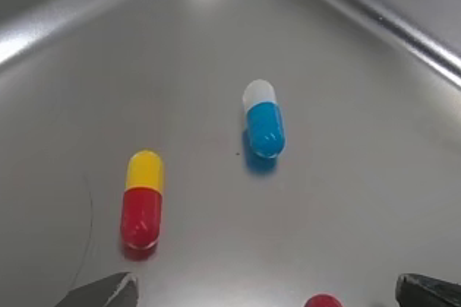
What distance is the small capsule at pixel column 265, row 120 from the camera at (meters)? 0.121
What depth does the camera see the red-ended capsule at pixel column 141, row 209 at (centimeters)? 10.8
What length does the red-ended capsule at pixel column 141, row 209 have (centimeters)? 2.0
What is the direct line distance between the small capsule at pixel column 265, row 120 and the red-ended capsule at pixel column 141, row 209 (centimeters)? 3.4
